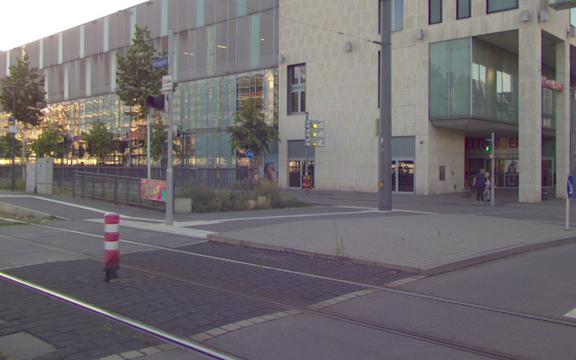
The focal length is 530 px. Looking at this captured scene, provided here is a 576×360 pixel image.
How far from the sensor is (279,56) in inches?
1561

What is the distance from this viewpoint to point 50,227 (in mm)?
11179

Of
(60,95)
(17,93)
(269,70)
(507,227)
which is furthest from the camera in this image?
(60,95)

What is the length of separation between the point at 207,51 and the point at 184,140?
25.9 feet

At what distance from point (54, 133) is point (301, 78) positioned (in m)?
31.9

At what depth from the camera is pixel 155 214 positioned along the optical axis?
1451 centimetres

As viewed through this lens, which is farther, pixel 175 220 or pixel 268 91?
pixel 268 91

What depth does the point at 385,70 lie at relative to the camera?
1950 cm

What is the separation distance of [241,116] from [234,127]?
52.8 inches

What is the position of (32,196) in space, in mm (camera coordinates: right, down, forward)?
(-8736, 560, 17177)

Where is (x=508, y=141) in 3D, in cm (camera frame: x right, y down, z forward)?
(1733, -306, 4475)

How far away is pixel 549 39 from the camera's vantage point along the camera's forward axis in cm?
3447

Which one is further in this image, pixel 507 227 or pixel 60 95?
pixel 60 95

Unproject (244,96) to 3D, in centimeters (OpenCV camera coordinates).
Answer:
(-313, -571, 3713)

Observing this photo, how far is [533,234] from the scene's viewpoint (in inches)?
438

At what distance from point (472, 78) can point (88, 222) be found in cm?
2592

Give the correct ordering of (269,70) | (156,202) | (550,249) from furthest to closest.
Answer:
(269,70) → (156,202) → (550,249)

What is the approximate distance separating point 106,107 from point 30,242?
161 feet

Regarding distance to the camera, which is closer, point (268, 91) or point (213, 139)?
point (268, 91)

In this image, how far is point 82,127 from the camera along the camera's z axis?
57.9 metres

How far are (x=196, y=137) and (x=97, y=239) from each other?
37413mm

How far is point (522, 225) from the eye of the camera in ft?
42.9

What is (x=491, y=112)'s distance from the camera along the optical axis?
111ft
